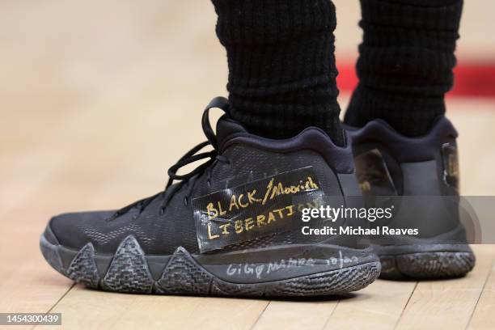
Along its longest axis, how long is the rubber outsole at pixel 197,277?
0.30 meters
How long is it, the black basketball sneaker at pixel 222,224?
0.29 meters
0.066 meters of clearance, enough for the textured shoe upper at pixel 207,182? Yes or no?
no
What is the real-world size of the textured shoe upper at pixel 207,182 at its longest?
0.28 meters
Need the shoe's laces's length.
0.14 meters
